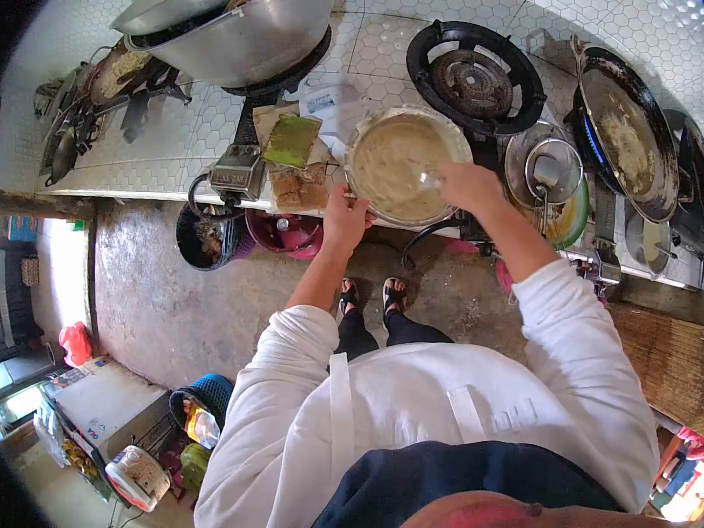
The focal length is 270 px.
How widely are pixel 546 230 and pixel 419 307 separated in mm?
785

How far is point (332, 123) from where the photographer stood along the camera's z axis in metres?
0.545

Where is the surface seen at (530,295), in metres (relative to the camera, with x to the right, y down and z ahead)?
(0.235, 0.044, 0.300)

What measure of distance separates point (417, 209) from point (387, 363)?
313 mm

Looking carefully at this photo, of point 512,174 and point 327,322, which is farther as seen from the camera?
point 512,174

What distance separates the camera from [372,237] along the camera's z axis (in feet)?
4.138

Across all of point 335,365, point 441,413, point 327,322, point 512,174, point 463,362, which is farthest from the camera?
point 512,174

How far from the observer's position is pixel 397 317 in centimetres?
117.9

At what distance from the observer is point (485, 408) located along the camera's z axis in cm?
20.2

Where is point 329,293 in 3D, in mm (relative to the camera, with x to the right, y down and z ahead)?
(-33, 42, 384)

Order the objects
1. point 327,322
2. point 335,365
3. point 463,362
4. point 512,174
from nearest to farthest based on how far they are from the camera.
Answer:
point 463,362 → point 335,365 → point 327,322 → point 512,174

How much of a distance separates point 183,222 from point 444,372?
1.157 meters

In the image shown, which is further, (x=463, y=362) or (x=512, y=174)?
(x=512, y=174)

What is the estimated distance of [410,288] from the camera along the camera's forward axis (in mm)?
1227

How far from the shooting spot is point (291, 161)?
1.674 ft

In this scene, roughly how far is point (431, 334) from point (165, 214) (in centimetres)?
162.0

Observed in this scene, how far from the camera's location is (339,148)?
537 mm

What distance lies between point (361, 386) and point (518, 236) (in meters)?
0.283

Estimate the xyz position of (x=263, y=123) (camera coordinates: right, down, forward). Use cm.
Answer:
(-19.6, -30.0, 50.4)

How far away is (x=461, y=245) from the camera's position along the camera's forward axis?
102.5cm

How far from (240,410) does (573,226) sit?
2.547 ft

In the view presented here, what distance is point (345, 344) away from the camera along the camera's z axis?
88.6cm

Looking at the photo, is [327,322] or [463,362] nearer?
[463,362]
